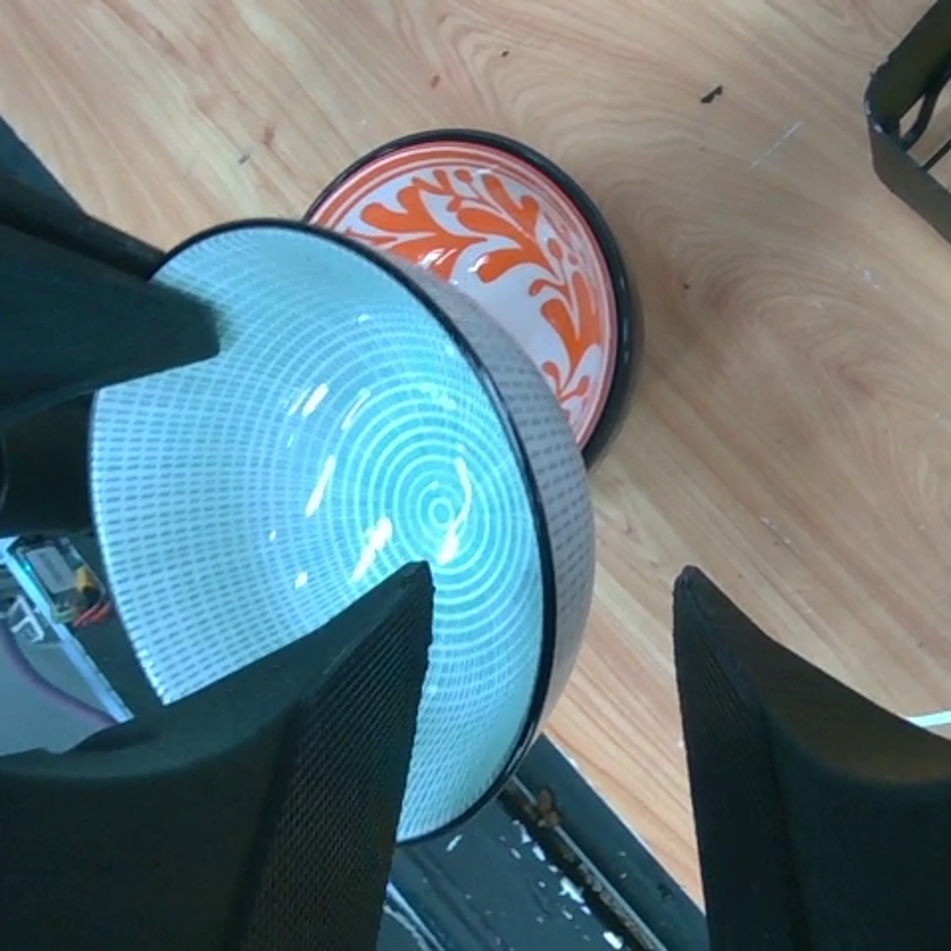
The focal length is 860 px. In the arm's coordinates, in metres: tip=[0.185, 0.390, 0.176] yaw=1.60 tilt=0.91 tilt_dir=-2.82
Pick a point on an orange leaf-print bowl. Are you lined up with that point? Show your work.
Orange leaf-print bowl: pixel (454, 199)
Where the gripper would land if it went straight down: (725, 523)
Offset right in the image ≈ -0.076 m
Offset up in the image ≈ 0.104 m
Image right, in the arm's axes = (cos(yaw), sin(yaw)) = (cos(1.60), sin(1.60)) = (-0.029, 1.000)
Image up, in the arm's axes = (-sin(yaw), cos(yaw)) = (-1.000, -0.029)
Move = offset right × image right + offset up × image up = -0.076 × (-0.029, 1.000) + 0.104 × (-1.000, -0.029) = (-0.102, -0.079) m
Target = tip + move = (0.185, 0.390) + (-0.102, -0.079) = (0.083, 0.311) m
Distance to move = √((-0.102)² + (-0.079)²) = 0.129 m
Lined up (within 0.02 m)? 0.129 ≥ 0.02, so no
